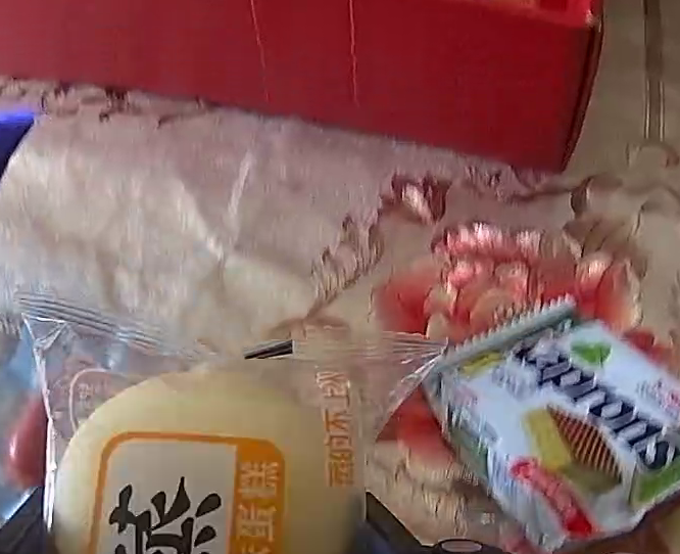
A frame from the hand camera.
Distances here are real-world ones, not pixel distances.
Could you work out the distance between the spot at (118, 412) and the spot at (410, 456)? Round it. around 12 cm
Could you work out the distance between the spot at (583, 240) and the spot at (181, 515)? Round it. around 19 cm
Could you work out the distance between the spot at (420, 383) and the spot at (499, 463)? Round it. around 5 cm
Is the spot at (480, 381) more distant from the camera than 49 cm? no
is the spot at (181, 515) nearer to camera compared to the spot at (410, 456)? yes
